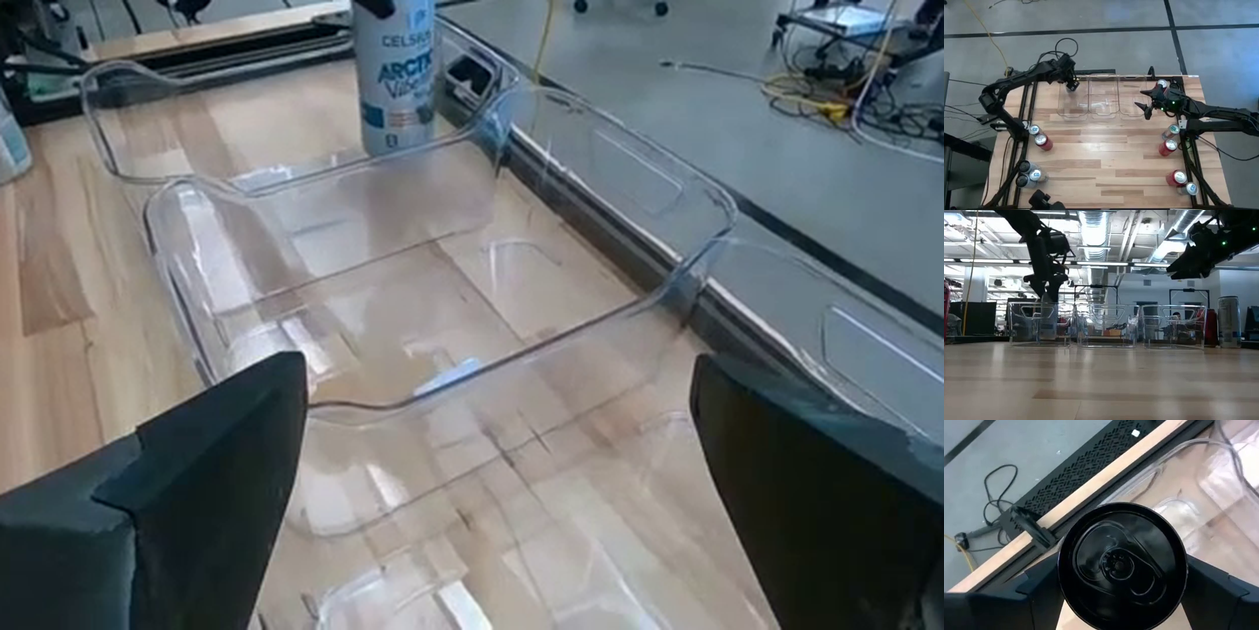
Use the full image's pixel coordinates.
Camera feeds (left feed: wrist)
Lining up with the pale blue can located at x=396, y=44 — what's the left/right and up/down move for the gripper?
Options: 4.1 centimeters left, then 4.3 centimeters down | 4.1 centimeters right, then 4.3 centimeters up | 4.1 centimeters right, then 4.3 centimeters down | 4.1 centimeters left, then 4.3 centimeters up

4.1 centimeters left, then 4.3 centimeters up

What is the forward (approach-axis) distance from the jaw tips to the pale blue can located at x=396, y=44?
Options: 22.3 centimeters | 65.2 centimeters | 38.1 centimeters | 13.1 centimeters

38.1 centimeters

